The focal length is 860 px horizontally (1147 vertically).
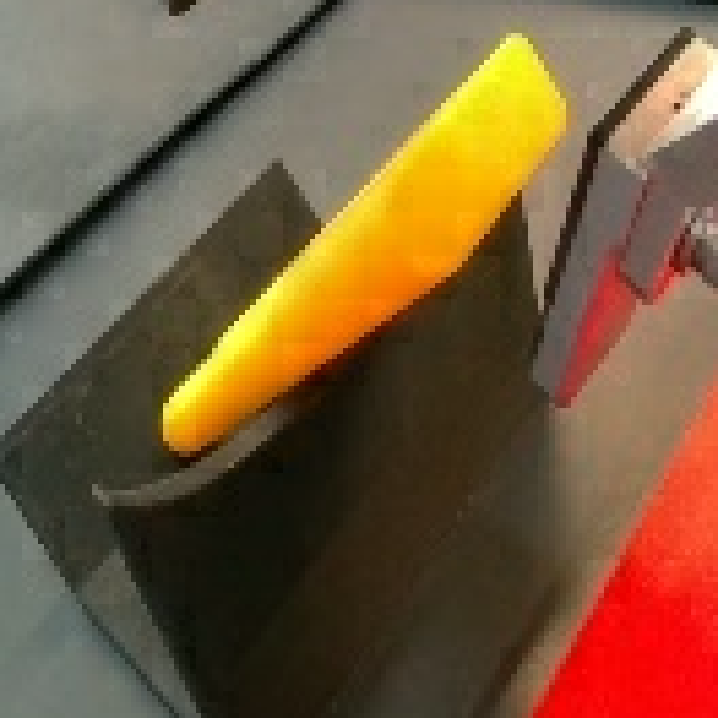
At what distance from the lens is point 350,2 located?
0.452 metres

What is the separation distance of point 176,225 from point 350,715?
208mm

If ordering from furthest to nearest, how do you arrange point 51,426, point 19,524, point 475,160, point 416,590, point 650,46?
point 650,46 > point 19,524 > point 51,426 > point 416,590 > point 475,160

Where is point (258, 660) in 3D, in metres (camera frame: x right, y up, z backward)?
(-0.022, -0.048, -0.183)

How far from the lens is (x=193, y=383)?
0.229 meters

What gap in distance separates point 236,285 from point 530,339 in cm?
9.6

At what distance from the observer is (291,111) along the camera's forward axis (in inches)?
15.57

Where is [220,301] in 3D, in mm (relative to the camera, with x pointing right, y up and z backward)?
(-45, 14, -271)

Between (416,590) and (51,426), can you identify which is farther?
(51,426)

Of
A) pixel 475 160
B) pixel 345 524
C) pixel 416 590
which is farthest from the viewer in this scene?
pixel 416 590

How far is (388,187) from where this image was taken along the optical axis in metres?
0.129

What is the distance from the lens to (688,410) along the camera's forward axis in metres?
0.225

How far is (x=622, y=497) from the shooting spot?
0.707ft

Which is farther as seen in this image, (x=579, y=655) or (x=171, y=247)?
(x=171, y=247)

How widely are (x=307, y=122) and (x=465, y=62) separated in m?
0.073

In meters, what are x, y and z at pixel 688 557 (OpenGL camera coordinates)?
(0.053, -0.024, -0.141)

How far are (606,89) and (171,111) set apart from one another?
0.654 feet

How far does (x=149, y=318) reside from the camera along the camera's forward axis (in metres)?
0.262

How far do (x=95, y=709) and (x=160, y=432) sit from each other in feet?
0.207

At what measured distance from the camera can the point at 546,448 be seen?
0.759 feet

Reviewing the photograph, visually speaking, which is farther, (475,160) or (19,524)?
(19,524)

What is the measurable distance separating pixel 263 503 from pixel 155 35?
0.285 meters

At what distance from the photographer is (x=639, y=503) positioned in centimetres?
21.3
